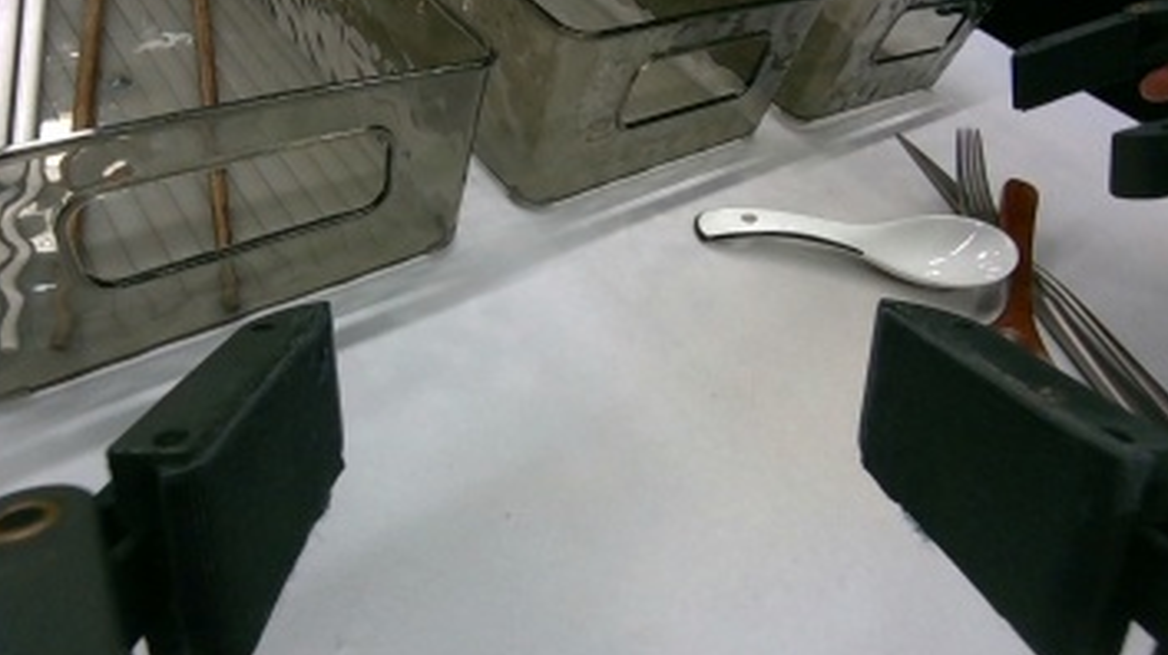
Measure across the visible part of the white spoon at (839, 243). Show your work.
Actual size ≈ 13.7 cm
Edge pixels: (695, 231), (1018, 258)
Size in pixels = √((1018 − 695)² + (258 − 231)²) = 324 px
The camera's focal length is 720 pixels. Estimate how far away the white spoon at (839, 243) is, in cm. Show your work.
Depth = focal length × actual size ÷ size in pixels = 720 × 13.7 ÷ 324 = 30.4 cm
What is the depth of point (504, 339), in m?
0.238
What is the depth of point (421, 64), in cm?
24.0
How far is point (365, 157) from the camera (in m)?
0.277
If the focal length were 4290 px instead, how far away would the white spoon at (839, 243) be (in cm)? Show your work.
Depth = focal length × actual size ÷ size in pixels = 4290 × 13.7 ÷ 324 = 181.4 cm
